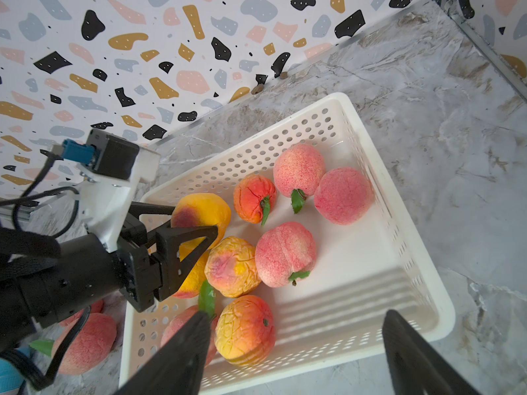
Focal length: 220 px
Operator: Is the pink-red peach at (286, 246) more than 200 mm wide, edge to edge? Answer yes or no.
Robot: No
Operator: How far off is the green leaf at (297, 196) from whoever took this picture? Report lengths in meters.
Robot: 0.302 m
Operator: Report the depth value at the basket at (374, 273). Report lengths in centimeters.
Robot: 26.3 cm
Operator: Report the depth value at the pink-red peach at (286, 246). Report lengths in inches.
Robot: 9.7 in
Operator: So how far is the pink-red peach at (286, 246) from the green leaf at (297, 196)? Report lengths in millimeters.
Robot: 77 mm
